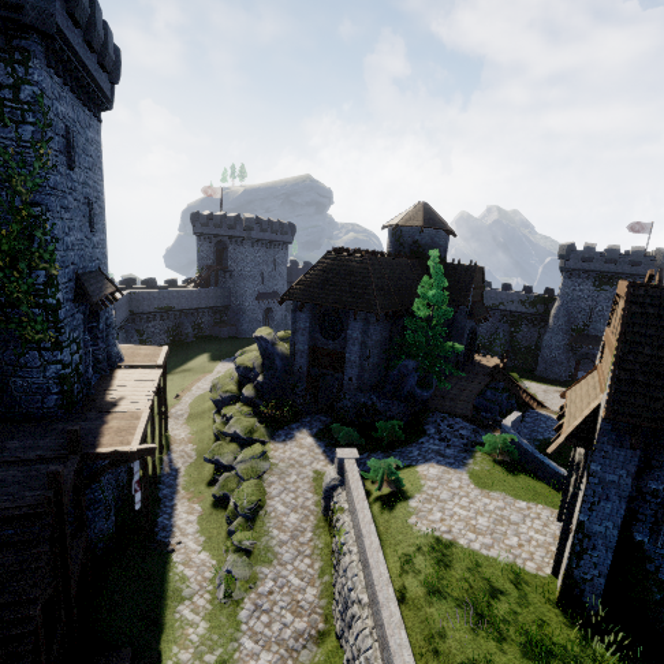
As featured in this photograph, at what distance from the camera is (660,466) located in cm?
997

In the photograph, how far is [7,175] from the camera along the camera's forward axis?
16852 mm

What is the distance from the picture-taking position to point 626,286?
37.2 feet

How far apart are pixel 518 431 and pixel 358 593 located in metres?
16.0

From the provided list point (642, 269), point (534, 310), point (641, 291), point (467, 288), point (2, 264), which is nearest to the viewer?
point (641, 291)

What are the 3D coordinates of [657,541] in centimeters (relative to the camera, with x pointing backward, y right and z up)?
(-1008, 827, -531)

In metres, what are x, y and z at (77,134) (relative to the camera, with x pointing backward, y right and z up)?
(-21.04, -11.13, 8.60)

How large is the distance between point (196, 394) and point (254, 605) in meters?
25.3

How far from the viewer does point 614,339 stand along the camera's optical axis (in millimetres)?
11914

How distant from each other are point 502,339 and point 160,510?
50781 mm

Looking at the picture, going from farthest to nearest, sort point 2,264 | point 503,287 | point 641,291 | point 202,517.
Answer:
point 503,287 > point 202,517 > point 2,264 > point 641,291

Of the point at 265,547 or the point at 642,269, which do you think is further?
the point at 642,269

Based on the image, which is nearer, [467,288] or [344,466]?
[344,466]

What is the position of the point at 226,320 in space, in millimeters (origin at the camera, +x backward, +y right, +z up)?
(-67794, -15702, 1513)

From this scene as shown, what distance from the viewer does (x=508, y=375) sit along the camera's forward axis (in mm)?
40767

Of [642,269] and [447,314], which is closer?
[447,314]

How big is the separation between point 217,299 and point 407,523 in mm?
54484

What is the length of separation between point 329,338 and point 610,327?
56.3ft

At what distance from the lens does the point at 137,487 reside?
17127 mm

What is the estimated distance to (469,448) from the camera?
21779mm

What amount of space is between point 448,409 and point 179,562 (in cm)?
1729

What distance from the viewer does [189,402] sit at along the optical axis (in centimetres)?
3719

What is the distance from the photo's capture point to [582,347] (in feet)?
176
